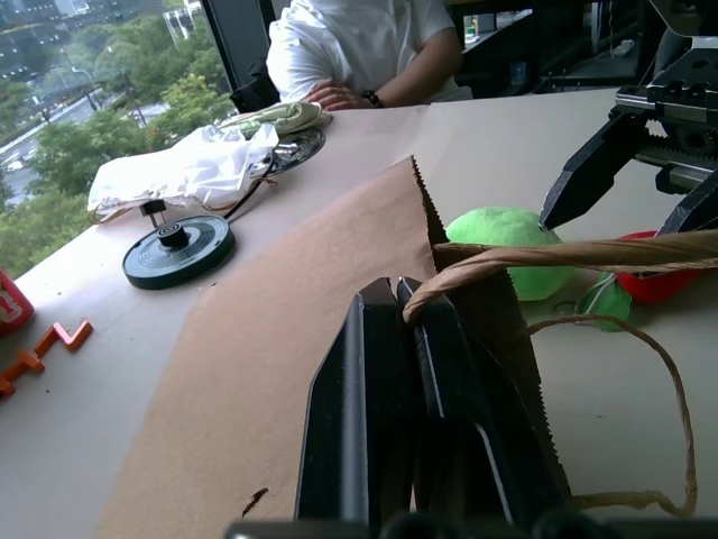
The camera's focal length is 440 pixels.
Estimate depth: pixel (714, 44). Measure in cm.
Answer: 20.3
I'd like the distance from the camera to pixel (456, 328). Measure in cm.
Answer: 7.1
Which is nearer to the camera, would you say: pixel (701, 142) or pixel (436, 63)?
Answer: pixel (701, 142)
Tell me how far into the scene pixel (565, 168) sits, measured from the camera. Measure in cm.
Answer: 23.2
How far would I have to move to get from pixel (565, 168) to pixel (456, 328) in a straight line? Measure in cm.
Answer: 19.8
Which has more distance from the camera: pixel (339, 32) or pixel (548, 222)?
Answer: pixel (339, 32)
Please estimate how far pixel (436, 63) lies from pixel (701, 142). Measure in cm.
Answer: 90.2
